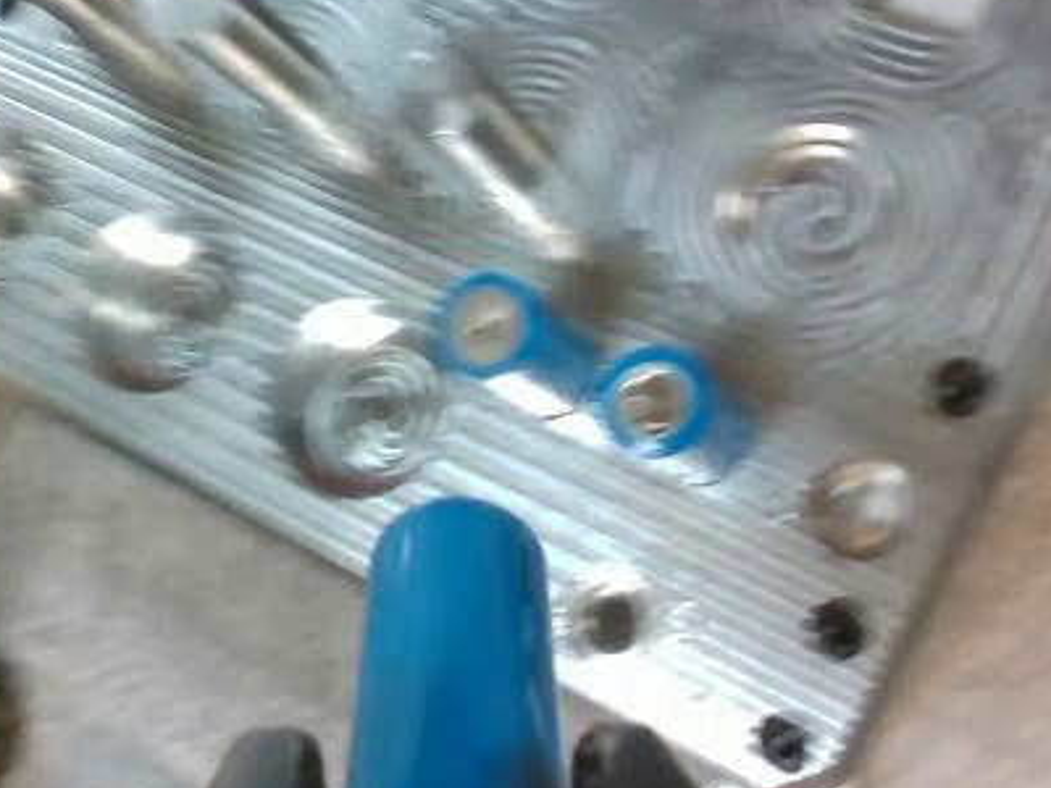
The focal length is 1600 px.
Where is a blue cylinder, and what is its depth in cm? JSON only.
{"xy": [666, 405], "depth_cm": 25.1}
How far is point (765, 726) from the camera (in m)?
0.282
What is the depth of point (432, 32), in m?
0.326
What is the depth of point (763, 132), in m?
0.299
